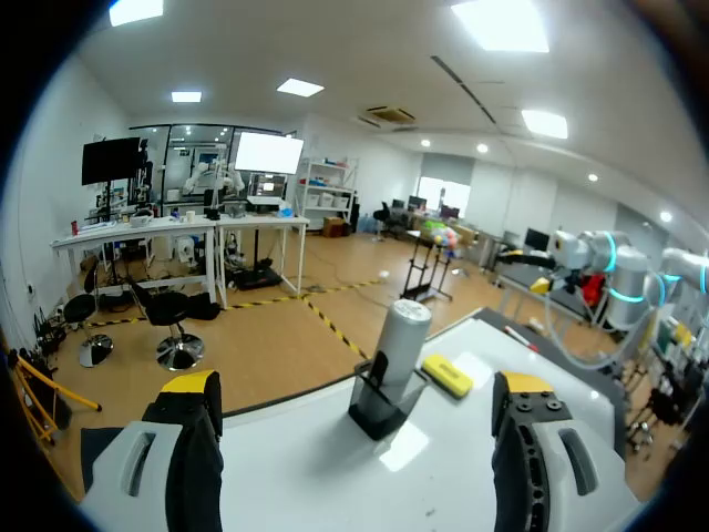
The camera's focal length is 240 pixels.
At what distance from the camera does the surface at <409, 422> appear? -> 0.309 m
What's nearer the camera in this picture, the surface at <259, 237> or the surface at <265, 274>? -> The surface at <265, 274>
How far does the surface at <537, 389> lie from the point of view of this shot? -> 0.073 m
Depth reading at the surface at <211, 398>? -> 0.081 m
